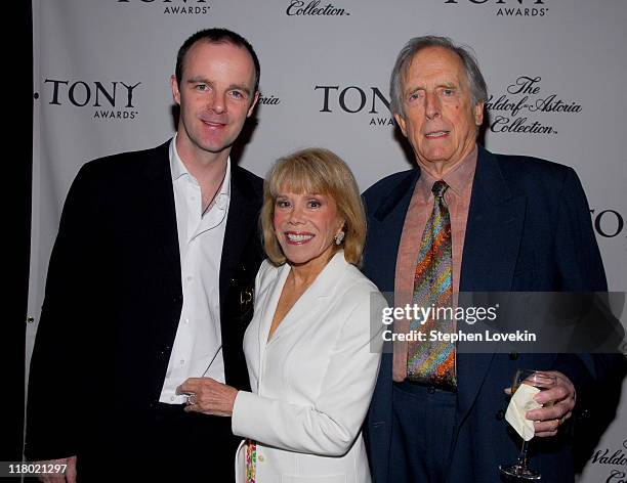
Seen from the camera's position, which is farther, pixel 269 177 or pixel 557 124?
pixel 557 124

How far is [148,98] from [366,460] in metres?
2.44

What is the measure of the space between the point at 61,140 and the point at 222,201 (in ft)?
5.07

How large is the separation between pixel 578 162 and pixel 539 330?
1647mm

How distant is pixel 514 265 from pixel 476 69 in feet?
2.58

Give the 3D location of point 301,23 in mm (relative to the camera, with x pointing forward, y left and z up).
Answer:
(3617, 67, 1241)

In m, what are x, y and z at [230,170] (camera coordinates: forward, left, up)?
(2.73, 0.36, 0.31)

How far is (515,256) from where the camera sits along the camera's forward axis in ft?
7.22

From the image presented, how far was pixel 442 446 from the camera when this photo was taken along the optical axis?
2242mm

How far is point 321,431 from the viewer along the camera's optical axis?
207cm

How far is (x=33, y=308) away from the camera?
3695mm

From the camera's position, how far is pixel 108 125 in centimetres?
370

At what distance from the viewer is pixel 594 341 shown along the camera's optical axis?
2303 mm

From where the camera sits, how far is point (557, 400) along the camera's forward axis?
1.93 metres

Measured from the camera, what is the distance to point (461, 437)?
221 cm

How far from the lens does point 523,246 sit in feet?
7.33

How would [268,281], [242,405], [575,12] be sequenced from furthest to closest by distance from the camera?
[575,12]
[268,281]
[242,405]

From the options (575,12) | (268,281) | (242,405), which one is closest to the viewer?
(242,405)

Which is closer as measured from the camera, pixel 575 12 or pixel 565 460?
pixel 565 460

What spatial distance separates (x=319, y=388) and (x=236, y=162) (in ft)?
6.23

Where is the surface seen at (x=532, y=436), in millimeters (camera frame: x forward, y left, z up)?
(1823, -625, -558)

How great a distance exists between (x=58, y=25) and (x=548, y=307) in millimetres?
3030
